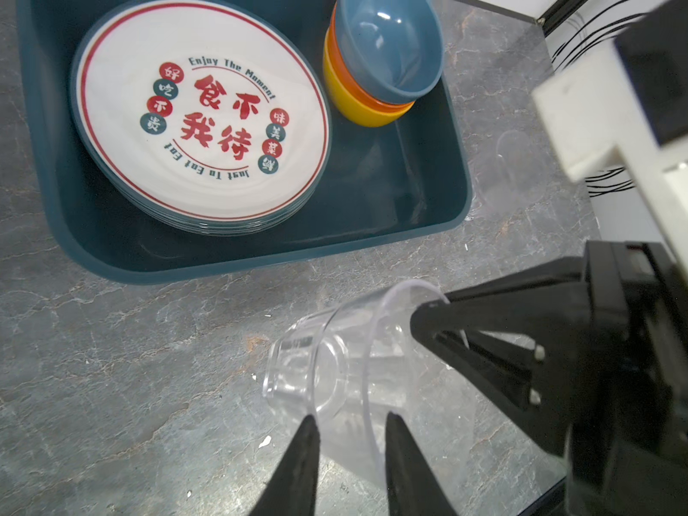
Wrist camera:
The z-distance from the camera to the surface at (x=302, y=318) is 0.292 metres.
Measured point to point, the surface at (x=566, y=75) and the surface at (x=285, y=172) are 0.229 metres apart.
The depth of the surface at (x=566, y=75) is 0.082 metres.
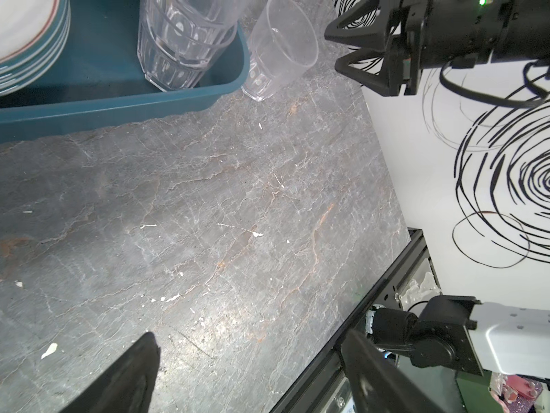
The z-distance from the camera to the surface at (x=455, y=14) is 0.226 metres.
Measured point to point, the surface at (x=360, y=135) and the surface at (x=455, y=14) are 0.296 metres apart.
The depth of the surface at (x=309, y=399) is 0.310 metres.
